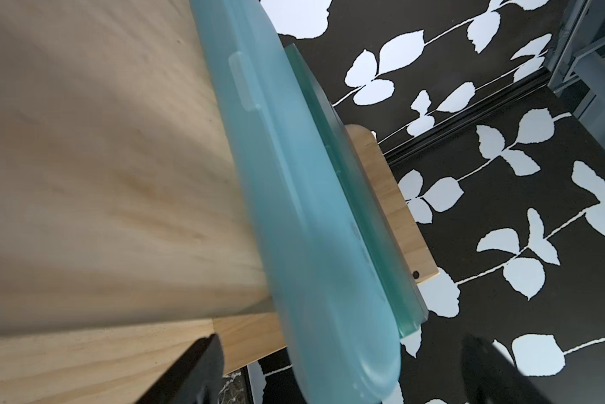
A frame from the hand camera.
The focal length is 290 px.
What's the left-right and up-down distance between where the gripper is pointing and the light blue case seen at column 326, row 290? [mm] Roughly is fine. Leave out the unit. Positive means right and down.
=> [-6, -20]
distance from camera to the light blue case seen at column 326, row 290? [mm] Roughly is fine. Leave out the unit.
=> 91
